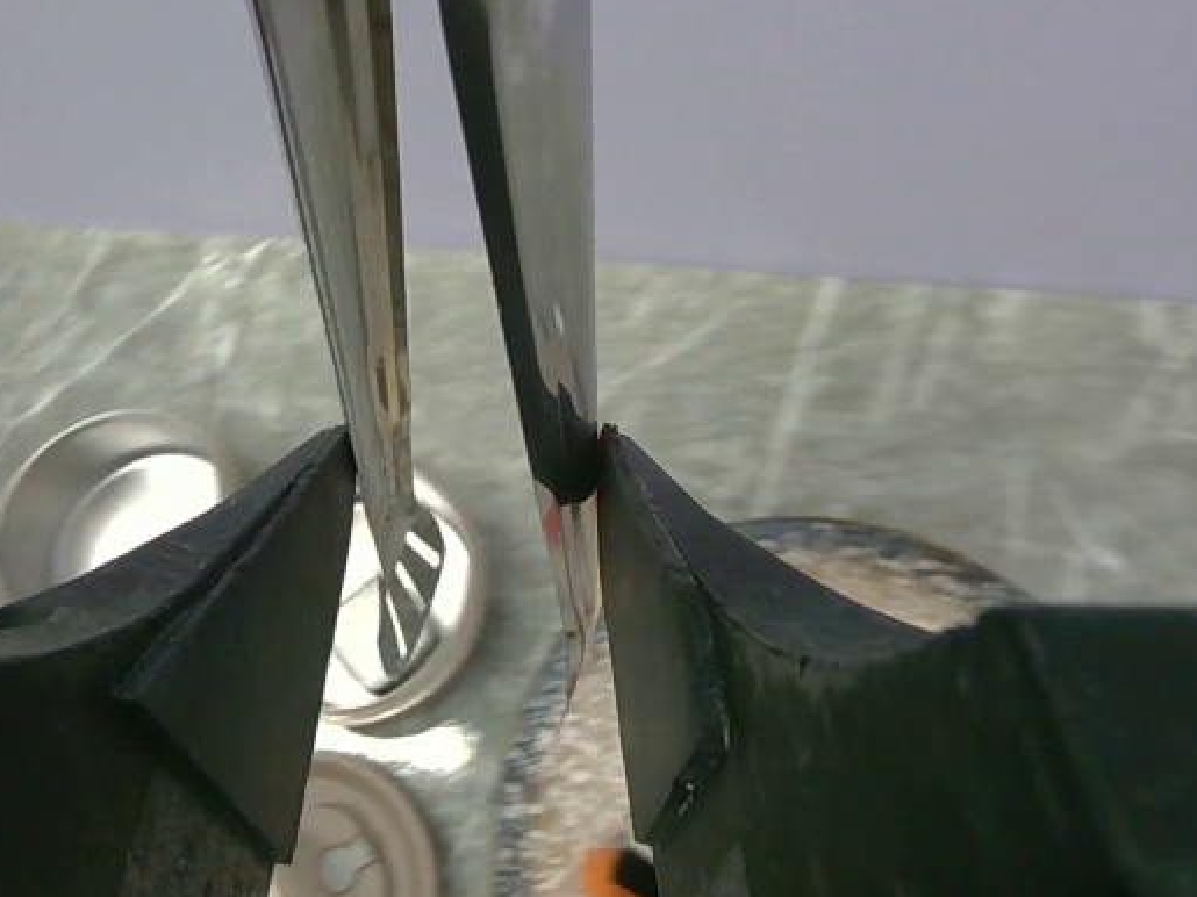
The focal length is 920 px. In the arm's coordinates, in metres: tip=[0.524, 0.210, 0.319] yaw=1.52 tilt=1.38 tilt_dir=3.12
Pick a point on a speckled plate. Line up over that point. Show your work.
Speckled plate: pixel (565, 805)
Going straight down, the gripper lands at: (570, 701)
Offset right in the image ≈ -0.003 m
Offset up in the image ≈ -0.041 m
Image right, in the arm's axes = (cos(yaw), sin(yaw)) = (cos(1.52), sin(1.52)) = (0.051, 0.999)
Image up, in the arm's axes = (-sin(yaw), cos(yaw)) = (-0.999, 0.051)
Move = offset right × image right + offset up × image up = -0.003 × (0.051, 0.999) + (-0.041) × (-0.999, 0.051) = (0.041, -0.005) m
New position = tip + move = (0.524, 0.210) + (0.041, -0.005) = (0.565, 0.205) m
Distance to move = √(0.041² + (-0.005)²) = 0.041 m
Already lined up (within 0.02 m)? 0.041 ≥ 0.02, so no
